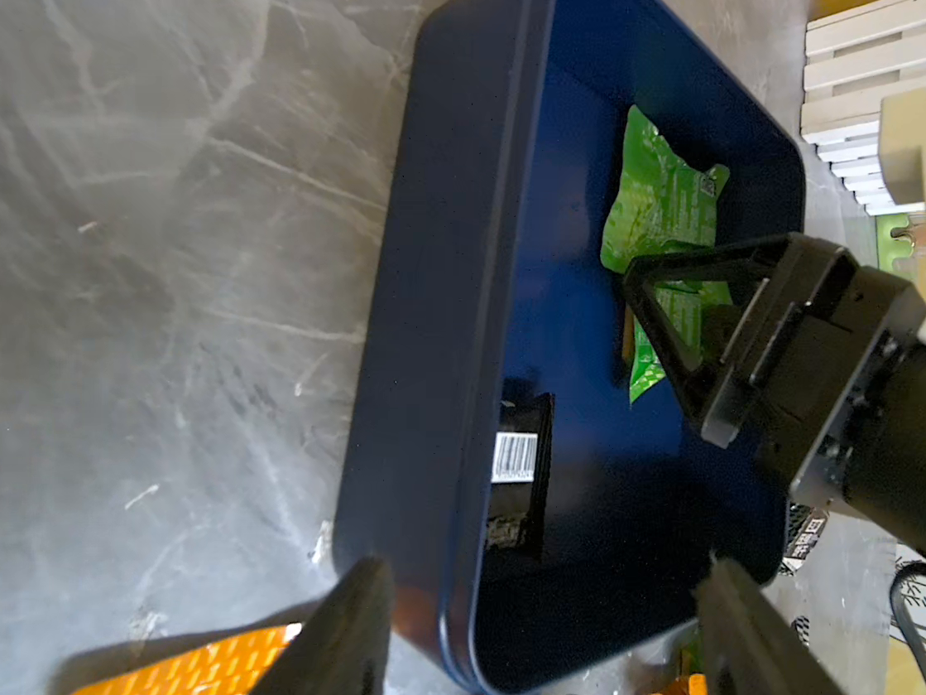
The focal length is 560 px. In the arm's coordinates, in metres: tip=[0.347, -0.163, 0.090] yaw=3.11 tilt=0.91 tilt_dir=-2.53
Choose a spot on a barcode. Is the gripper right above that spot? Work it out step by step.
Barcode: at (517, 475)
Spot straight below the gripper: (313, 475)
Gap right in the image ~ 0.064 m
Gap up in the image ~ -0.011 m
Image right, in the arm's axes = (cos(yaw), sin(yaw)) = (cos(3.11), sin(3.11)) = (-1.000, 0.032)
Image up, in the arm's axes = (-sin(yaw), cos(yaw)) = (-0.032, -1.000)
Move = gap right * image right + gap up * image up = 0.064 * (-1.000, 0.032) + (-0.011) * (-0.032, -1.000) = (-0.064, 0.013) m
Goal = tip + move = (0.347, -0.163) + (-0.064, 0.013) = (0.283, -0.150) m
Length of the move = sqrt((-0.064)**2 + 0.013**2) = 0.065 m
Lined up (within 0.02 m)? 0.065 >= 0.02, so no
